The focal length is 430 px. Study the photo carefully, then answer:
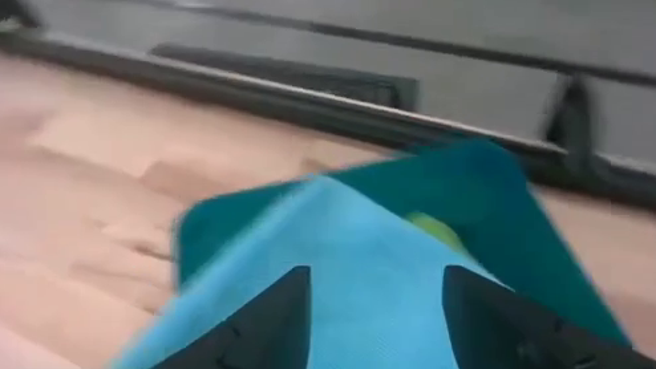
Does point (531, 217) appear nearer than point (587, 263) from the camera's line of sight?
Yes

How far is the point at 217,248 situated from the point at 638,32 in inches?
86.36

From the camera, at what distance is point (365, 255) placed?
194mm

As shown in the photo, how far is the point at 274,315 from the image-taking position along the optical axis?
75mm

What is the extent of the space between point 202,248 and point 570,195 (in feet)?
0.792

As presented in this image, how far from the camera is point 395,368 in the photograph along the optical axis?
165mm

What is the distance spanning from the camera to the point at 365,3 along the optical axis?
2.178m

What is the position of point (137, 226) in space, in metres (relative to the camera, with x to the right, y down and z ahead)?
(-0.139, 0.031, 0.316)

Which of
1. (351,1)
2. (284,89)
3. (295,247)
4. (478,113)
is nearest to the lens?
(295,247)

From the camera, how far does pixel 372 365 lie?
16.6 centimetres

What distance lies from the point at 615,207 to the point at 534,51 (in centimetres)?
176.8

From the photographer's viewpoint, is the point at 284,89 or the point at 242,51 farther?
the point at 242,51

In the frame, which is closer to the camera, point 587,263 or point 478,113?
point 587,263

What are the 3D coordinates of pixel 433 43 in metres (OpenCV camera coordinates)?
(0.461, -0.616, 1.911)

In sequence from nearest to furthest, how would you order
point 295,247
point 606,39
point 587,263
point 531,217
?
point 295,247
point 531,217
point 587,263
point 606,39

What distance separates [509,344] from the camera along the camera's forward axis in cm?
7.3

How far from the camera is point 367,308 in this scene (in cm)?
18.0

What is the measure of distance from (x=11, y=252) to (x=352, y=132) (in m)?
0.268

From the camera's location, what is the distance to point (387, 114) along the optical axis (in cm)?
34.5

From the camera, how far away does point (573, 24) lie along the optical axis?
74.59 inches

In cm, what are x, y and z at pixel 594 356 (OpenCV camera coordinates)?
(3.9, 2.5, 6.1)

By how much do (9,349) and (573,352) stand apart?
0.319 m

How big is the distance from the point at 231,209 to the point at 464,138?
184 mm
